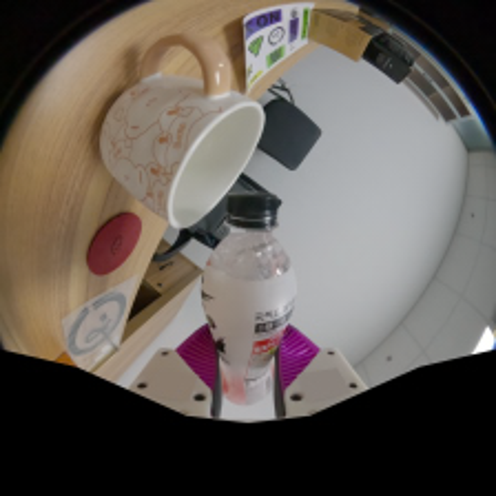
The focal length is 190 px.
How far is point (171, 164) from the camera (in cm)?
6.9
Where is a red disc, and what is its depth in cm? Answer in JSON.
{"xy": [116, 244], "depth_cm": 18.8}
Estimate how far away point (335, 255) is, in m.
1.374
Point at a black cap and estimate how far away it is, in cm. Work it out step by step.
Position in the image: (255, 209)
Endpoints: (253, 191), (253, 229)
Apparent size = 229 − 191 = 38 px
Actual size ≈ 1.8 cm
Distance = focal length × actual size ÷ apparent size = 190 × 1.8 ÷ 38 = 9.0 cm
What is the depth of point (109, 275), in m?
0.210
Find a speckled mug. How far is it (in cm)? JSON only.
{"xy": [173, 147], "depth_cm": 6.6}
